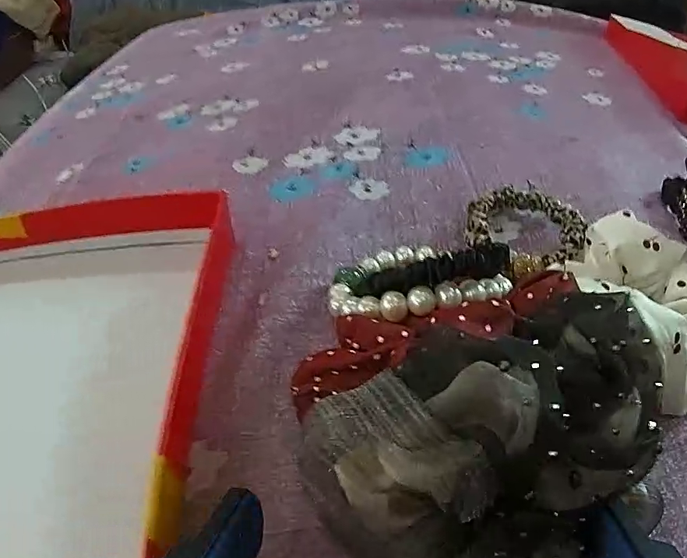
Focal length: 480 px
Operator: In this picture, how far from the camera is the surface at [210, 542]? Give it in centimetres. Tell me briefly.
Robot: Depth: 8.3 centimetres.
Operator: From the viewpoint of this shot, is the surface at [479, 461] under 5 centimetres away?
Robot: No
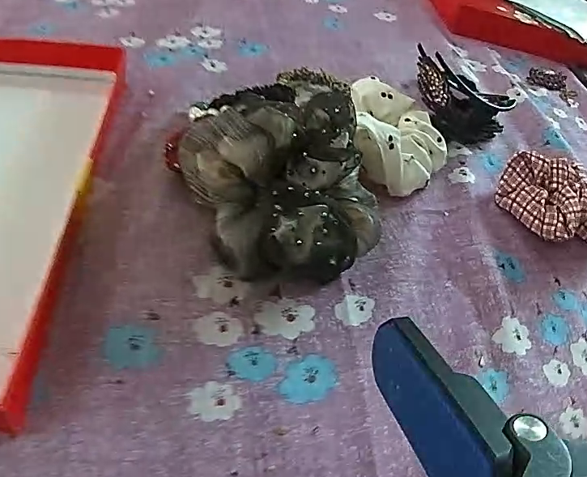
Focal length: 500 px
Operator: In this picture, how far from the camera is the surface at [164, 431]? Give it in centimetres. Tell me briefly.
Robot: Depth: 18.1 centimetres.
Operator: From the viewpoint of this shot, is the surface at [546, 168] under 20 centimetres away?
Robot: No
